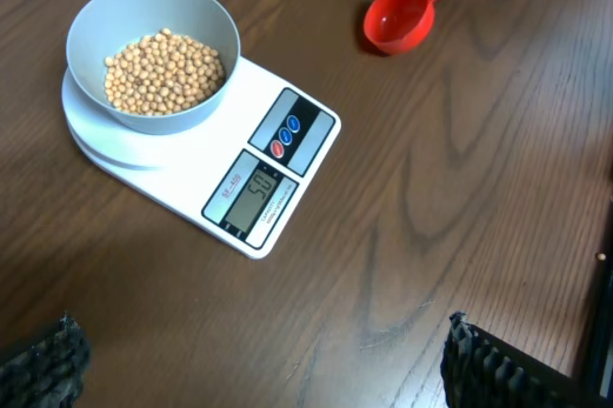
Sideways move to line up with the scoop located at <398, 22>, please. Reply in plain English.
Answer: Probably 5.1in right.
which way to nudge the arm for the scale located at <227, 172>, left or right
Reply in plain English.
Answer: Left, as far as I can tell.
Is the bowl located at <115, 20> less than 5in away from the gripper tips or not? Return a boolean.
Answer: False
